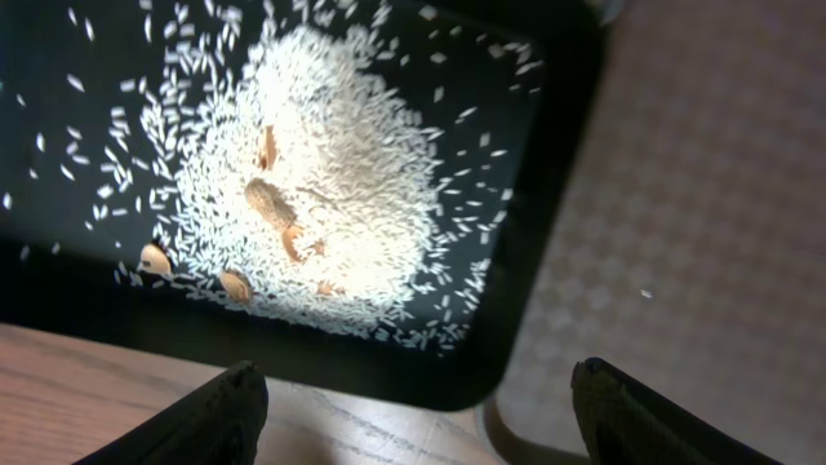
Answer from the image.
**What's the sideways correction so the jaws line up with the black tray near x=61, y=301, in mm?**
Left by 159 mm

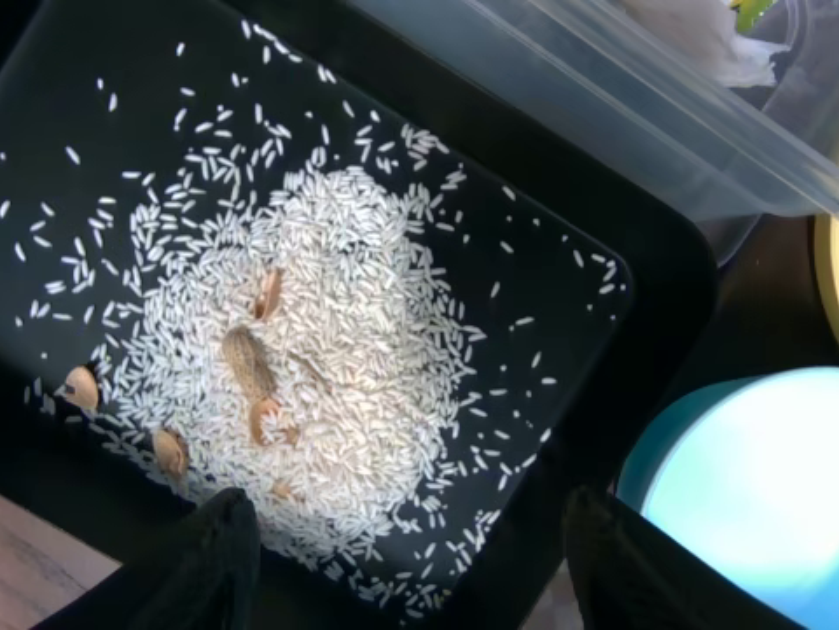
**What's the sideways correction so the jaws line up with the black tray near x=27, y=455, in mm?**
Left by 130 mm

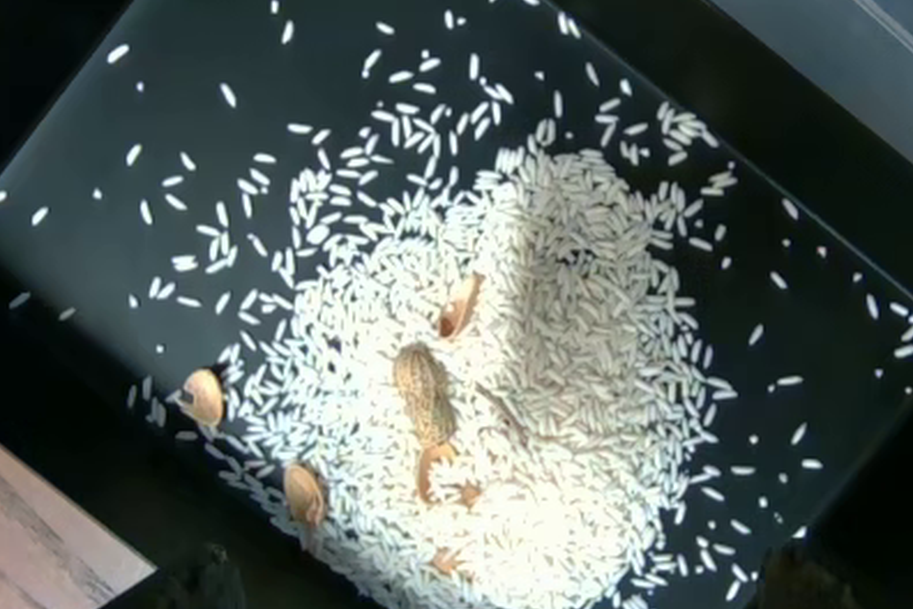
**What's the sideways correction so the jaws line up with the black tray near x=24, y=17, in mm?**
Left by 119 mm

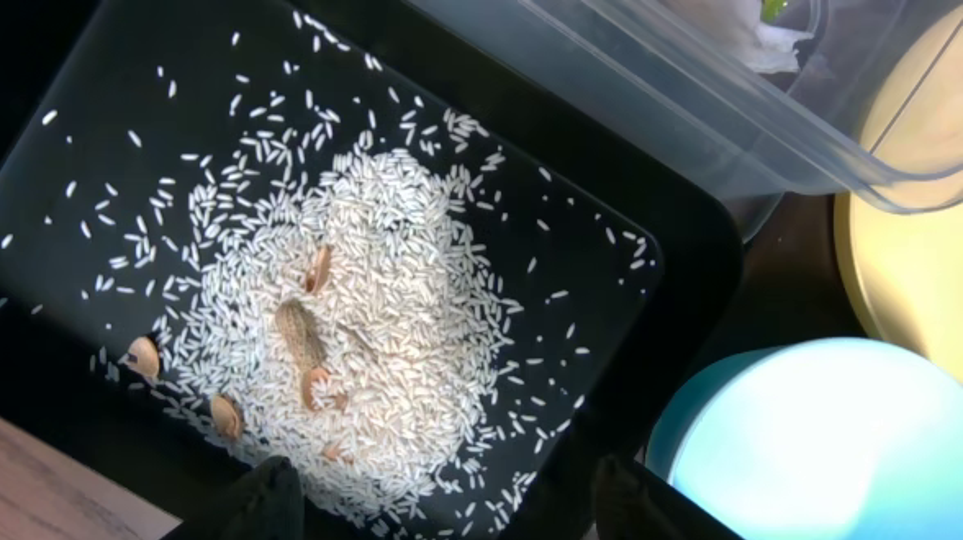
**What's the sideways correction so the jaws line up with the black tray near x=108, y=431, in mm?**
Left by 121 mm

